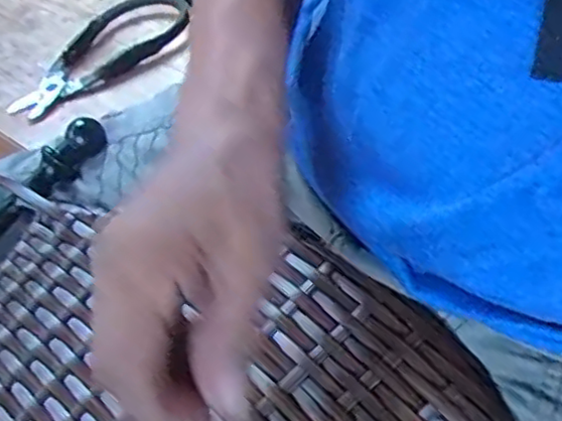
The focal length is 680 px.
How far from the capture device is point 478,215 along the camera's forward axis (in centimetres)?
23.5

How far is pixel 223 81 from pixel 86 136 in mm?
189

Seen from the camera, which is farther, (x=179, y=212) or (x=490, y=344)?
(x=490, y=344)

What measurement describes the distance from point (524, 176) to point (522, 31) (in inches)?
1.83

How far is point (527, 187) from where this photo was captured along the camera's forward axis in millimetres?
222

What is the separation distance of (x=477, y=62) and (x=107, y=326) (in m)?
0.152

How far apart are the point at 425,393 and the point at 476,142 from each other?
0.122 meters

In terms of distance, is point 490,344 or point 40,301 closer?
point 490,344

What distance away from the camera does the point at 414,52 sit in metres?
0.238

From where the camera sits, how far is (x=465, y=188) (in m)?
0.236

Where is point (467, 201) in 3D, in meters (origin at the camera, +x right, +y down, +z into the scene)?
(0.065, -0.003, 0.236)

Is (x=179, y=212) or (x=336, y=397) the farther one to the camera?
(x=336, y=397)

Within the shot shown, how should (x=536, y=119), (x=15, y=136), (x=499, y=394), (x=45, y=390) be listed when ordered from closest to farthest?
(x=536, y=119) → (x=499, y=394) → (x=45, y=390) → (x=15, y=136)

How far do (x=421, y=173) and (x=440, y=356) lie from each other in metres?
0.097

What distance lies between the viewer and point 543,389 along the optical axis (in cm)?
28.0

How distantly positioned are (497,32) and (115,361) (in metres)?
0.165

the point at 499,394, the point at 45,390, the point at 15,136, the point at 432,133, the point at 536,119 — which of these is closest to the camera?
the point at 536,119

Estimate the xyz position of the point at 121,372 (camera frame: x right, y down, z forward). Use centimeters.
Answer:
(-5.3, 5.4, 22.5)

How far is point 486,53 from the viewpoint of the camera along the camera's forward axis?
0.222 meters

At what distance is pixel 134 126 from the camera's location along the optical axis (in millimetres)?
427

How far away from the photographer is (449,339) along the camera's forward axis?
12.06 inches

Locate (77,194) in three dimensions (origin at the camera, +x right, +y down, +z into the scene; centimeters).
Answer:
(-12.6, -1.0, 42.0)

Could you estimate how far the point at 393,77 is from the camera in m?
0.246
